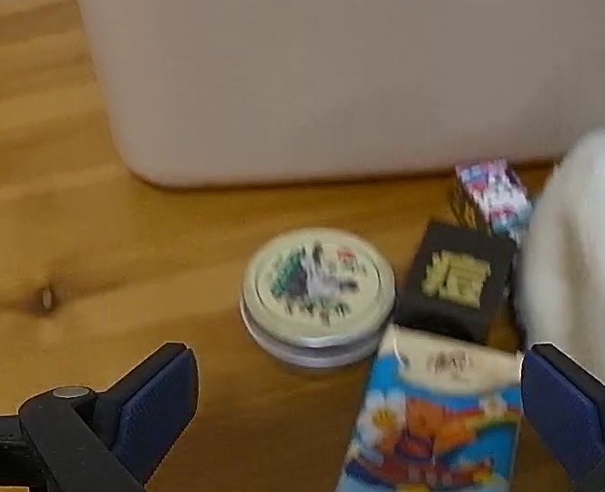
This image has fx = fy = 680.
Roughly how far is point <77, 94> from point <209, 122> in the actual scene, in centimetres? 13.1 centimetres
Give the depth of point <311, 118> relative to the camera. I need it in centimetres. 26.0 centimetres
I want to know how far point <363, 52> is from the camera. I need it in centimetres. 23.5 centimetres
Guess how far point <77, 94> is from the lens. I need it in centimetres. 34.9 centimetres
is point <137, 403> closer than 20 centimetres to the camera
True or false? true
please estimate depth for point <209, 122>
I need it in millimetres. 257 millimetres
